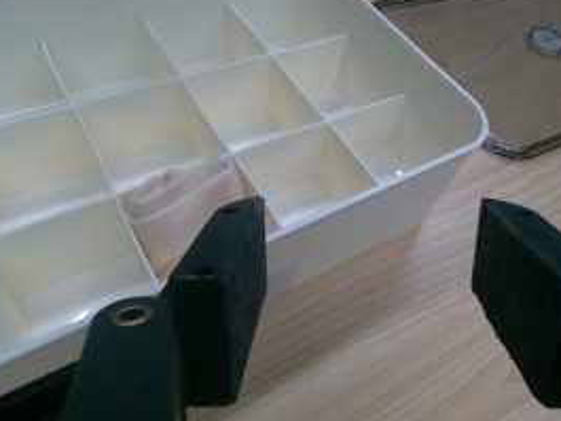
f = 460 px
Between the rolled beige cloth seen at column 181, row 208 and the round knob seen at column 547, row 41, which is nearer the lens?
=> the rolled beige cloth
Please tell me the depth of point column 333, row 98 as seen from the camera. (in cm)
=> 33 centimetres
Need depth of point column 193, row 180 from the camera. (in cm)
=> 21 centimetres
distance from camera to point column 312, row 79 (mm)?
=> 315 millimetres
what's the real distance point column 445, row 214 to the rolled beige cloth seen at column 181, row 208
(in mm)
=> 167 millimetres
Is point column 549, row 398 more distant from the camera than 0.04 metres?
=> yep
